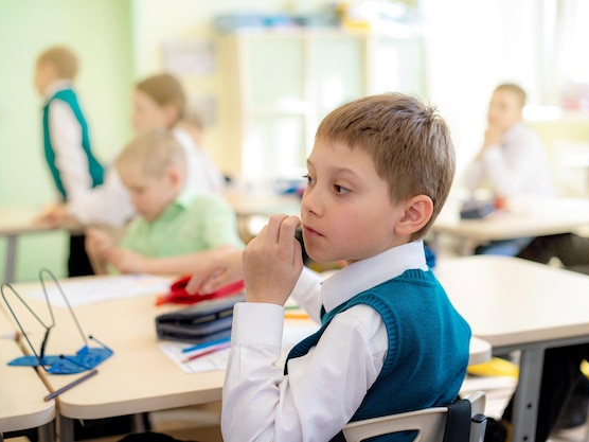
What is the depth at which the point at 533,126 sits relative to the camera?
6.00 metres

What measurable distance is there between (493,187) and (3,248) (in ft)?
12.0

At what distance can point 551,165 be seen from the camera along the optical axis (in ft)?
19.2

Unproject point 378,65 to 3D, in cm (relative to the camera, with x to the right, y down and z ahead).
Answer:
(70, -129, 674)

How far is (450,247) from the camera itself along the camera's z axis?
5320mm

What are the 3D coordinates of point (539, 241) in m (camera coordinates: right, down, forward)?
(1.15, 0.09, 3.84)

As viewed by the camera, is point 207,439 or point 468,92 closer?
point 207,439

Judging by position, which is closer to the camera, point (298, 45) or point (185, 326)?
point (185, 326)

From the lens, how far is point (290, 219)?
1293 mm

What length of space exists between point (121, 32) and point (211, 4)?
0.75m

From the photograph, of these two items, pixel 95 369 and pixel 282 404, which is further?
pixel 95 369

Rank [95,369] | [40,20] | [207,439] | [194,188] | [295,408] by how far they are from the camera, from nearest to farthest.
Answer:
[295,408], [95,369], [207,439], [194,188], [40,20]

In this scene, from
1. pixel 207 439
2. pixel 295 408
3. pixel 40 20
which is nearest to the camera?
pixel 295 408

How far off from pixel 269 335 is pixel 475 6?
5.87 meters

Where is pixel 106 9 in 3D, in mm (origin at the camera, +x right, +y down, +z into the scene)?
(-1451, -1635, 6280)

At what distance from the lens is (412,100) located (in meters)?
1.32

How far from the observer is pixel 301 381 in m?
1.19

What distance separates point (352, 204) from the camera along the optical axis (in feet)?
4.11

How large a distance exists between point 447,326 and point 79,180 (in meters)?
3.28

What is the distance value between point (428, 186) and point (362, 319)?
242 millimetres

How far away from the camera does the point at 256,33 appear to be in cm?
632

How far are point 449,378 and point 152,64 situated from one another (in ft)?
17.7

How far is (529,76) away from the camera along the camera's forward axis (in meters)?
6.19
